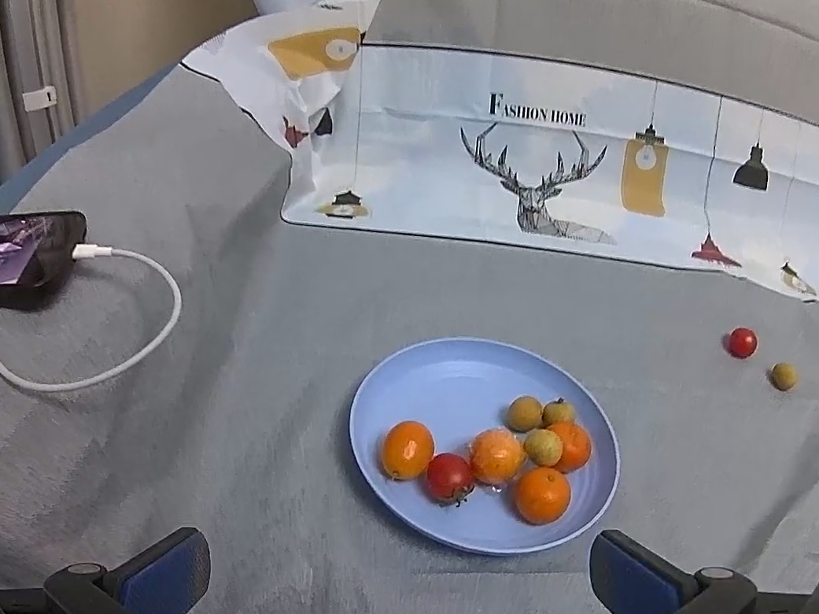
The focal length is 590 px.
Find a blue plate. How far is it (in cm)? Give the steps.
Pixel: (458, 387)
Endpoints: (350, 413), (617, 480)
Apparent size = √((617 - 350)² + (480 - 413)²) = 275 px
Real size ≈ 19.4 cm
Depth = focal length × real size / apparent size = 590 × 19.4 / 275 = 41.6 cm
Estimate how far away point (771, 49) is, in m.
0.570
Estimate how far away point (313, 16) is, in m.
0.552
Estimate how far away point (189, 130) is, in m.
0.435
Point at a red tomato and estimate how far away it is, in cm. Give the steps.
Pixel: (449, 476)
Endpoints: (429, 462), (468, 494)
Apparent size = √((468 - 429)² + (494 - 462)²) = 50 px
Real size ≈ 3.3 cm
Depth = focal length × real size / apparent size = 590 × 3.3 / 50 = 38.9 cm
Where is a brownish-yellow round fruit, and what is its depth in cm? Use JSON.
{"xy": [523, 416], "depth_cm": 42.9}
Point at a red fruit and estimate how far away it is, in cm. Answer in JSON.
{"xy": [742, 341], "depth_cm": 52.9}
